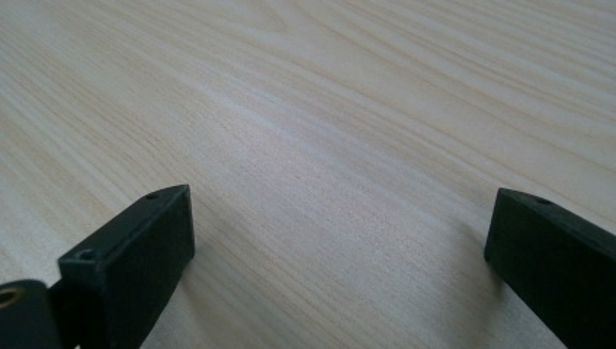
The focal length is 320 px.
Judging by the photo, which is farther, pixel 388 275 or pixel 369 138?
pixel 369 138

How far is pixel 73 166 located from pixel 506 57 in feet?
0.592

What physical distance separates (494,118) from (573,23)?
75 mm

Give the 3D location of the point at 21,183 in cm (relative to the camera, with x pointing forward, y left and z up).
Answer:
(11.1, 10.1, -0.3)

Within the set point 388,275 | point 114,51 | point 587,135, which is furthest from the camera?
point 114,51

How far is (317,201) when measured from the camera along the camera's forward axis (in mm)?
107

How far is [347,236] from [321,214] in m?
0.011

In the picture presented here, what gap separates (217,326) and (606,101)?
0.167 metres

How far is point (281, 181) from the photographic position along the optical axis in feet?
0.363

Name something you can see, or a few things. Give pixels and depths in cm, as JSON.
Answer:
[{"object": "table", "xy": [327, 109], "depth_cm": 12.5}]

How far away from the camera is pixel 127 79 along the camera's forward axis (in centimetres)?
13.3

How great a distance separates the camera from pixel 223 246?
100mm

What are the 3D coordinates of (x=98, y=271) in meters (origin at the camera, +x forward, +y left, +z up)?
(0.051, 0.034, -0.016)

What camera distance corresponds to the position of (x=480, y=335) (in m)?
0.089

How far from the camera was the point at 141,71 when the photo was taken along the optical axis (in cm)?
13.5

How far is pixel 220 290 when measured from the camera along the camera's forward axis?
0.094 m

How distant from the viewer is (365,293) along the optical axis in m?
0.094

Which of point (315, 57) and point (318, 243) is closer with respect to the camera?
point (318, 243)
